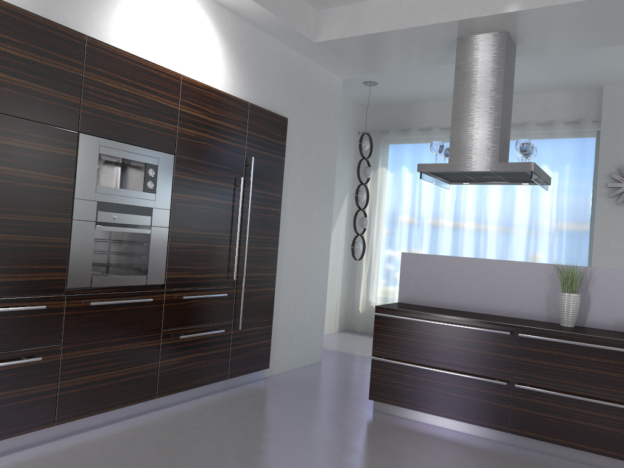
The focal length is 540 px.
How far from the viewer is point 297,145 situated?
5.46 meters

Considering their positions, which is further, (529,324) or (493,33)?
(493,33)

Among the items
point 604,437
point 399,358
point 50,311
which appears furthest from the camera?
point 399,358

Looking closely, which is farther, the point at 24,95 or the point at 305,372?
the point at 305,372

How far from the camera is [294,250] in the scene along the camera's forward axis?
551 centimetres

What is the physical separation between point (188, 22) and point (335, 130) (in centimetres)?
235

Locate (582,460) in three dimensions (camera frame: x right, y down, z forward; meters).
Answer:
(1.80, 1.51, 3.61)

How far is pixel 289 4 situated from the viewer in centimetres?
469

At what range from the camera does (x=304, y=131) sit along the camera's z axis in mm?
5557

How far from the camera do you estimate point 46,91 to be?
3122 mm

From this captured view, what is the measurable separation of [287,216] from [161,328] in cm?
187

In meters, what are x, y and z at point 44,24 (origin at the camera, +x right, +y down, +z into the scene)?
(-1.53, -1.20, 3.09)

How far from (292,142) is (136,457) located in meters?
3.25

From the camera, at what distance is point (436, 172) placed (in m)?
4.89

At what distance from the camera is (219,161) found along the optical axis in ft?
14.4

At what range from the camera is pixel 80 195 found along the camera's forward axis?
3.34m

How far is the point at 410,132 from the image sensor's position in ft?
26.1

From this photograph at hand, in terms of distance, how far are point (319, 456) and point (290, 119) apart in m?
3.20

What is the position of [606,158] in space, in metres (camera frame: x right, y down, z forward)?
(3.56, -0.91, 6.53)

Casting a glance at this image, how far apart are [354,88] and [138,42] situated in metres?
4.22

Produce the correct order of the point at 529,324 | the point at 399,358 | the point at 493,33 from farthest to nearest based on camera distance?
the point at 493,33, the point at 399,358, the point at 529,324

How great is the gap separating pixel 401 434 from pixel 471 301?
1.25 meters
